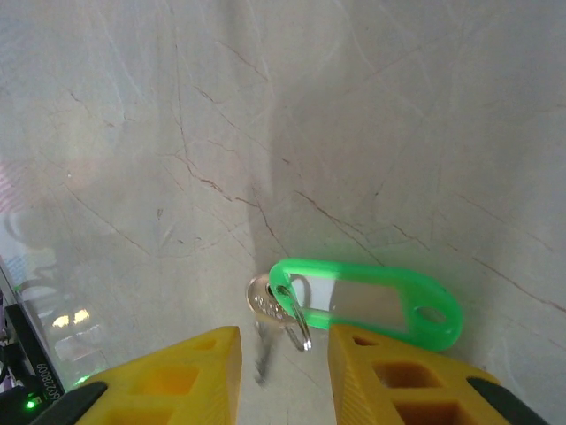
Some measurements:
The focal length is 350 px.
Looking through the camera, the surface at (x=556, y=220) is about 60 mm away.
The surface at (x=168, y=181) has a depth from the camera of 133 mm.
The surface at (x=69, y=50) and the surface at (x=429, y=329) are 196 mm apart.
